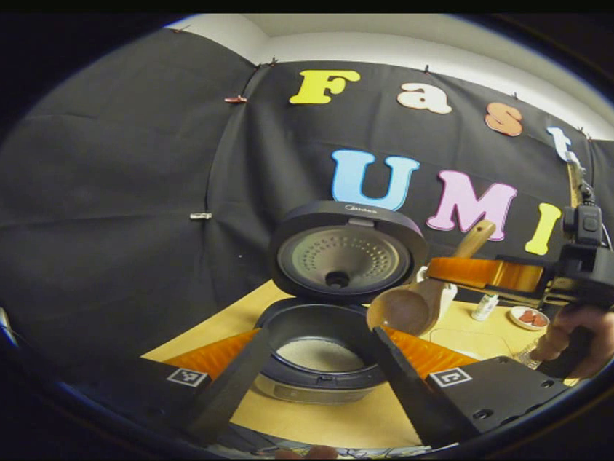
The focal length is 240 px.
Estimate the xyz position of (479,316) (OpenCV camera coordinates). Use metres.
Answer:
(0.596, 0.339, 0.591)

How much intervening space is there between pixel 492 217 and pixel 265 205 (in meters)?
0.95

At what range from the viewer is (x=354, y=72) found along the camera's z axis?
2.407 feet

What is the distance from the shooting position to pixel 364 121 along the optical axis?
78.4cm

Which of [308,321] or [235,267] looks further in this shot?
[235,267]

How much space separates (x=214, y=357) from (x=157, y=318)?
101.3cm

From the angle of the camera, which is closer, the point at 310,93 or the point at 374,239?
the point at 374,239

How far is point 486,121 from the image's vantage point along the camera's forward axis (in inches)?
24.52

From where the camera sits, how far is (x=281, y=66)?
781 millimetres

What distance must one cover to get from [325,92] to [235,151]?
18.49 inches

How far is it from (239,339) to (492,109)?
1135mm

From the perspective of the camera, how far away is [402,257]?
32.7cm

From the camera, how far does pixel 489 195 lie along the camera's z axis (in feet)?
2.28

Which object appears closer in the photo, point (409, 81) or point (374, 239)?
point (374, 239)

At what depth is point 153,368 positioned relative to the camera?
2.66 inches

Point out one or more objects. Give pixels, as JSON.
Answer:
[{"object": "rice cooker", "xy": [321, 371]}, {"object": "wooden spoon", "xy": [409, 306]}]

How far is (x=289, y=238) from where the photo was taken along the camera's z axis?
324 millimetres

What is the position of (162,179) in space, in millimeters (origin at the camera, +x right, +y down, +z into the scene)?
(-551, -222, 740)
